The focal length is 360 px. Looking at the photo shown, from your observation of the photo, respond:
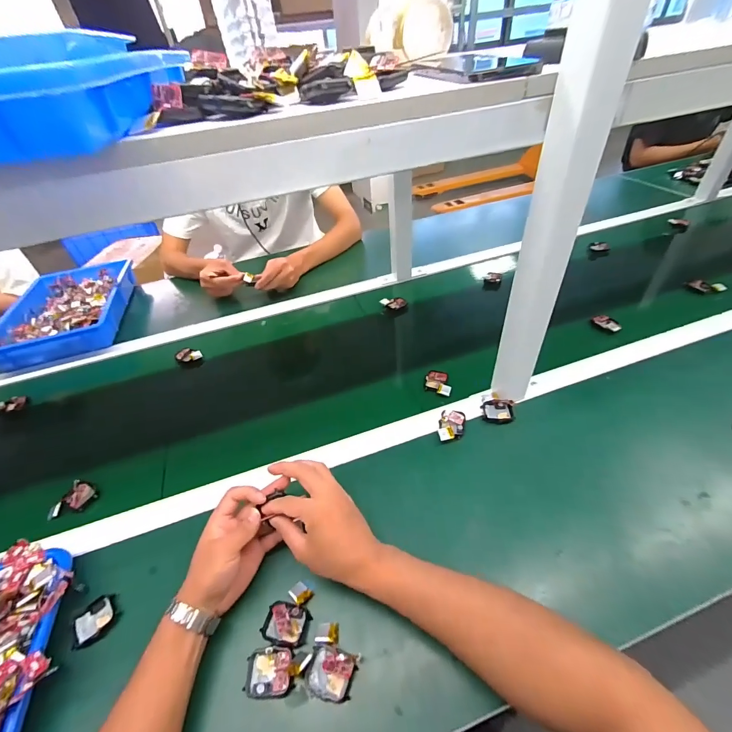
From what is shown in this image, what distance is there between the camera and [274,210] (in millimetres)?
1028

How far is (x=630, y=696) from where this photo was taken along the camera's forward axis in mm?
262

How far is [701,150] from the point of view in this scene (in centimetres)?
114.8

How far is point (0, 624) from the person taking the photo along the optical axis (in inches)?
14.44

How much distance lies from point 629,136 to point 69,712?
7.068ft

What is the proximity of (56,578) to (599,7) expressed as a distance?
74.4 cm

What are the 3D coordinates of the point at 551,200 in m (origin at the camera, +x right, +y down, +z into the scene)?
(0.190, -0.170, 0.366)

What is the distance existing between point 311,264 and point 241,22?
0.511m

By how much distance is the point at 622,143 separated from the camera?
147.3cm

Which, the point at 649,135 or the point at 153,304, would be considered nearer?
the point at 153,304

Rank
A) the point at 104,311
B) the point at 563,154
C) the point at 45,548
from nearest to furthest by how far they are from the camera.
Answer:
1. the point at 563,154
2. the point at 45,548
3. the point at 104,311

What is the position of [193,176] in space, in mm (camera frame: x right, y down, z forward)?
(-136, -150, 281)

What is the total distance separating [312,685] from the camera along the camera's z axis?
0.341m

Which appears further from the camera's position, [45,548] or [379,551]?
[45,548]

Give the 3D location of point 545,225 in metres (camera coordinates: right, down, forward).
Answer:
(0.194, -0.152, 0.386)

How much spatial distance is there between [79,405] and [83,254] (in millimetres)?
1903

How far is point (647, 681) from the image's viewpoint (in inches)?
10.90

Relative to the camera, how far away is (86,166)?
0.249m

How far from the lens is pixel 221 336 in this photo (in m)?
0.879

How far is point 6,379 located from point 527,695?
1.017m

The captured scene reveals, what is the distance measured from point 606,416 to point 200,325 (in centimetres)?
82.2

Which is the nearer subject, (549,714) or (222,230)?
(549,714)

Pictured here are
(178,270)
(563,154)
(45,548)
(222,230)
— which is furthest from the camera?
(222,230)
